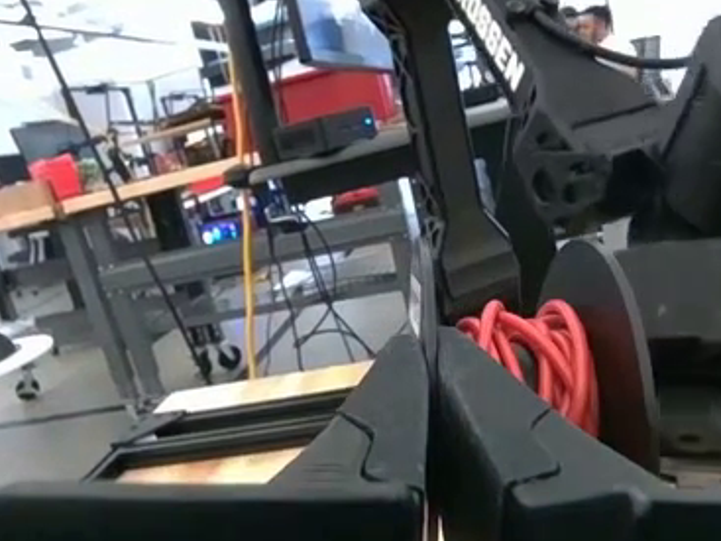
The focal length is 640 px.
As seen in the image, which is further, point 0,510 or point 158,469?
point 158,469

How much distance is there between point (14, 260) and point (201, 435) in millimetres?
3092

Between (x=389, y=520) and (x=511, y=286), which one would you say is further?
(x=511, y=286)

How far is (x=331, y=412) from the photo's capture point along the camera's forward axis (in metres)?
0.627

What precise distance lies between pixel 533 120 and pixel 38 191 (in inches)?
94.95

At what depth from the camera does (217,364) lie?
2943 millimetres

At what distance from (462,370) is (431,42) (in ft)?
1.407

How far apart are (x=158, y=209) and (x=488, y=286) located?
8.009ft

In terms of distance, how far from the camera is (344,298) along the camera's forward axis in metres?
2.220

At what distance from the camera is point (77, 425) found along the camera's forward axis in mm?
2885

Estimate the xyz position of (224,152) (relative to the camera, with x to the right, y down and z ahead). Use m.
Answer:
(-0.496, -0.432, 2.321)

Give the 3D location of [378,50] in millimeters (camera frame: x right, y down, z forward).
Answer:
(29, -368, 1054)

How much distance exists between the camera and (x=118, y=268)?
94.62 inches

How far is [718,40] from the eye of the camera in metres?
0.230

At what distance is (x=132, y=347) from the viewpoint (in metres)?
2.534

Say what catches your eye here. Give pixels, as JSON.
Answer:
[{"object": "red cord", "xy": [537, 347]}]

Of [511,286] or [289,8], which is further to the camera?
[289,8]

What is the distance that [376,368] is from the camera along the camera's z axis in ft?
0.286
